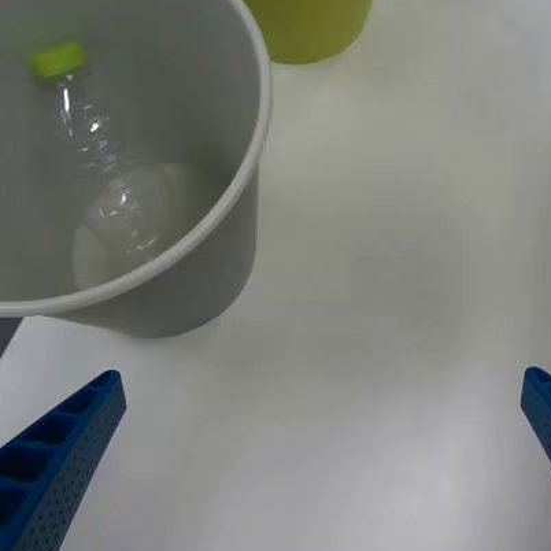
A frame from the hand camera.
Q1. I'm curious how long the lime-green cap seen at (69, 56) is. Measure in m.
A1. Roughly 0.034 meters.

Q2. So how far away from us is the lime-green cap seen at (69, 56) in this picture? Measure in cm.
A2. The camera is 33.3 centimeters from the lime-green cap seen at (69, 56).

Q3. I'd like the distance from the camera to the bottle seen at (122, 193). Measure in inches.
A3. The depth is 18.1 inches.

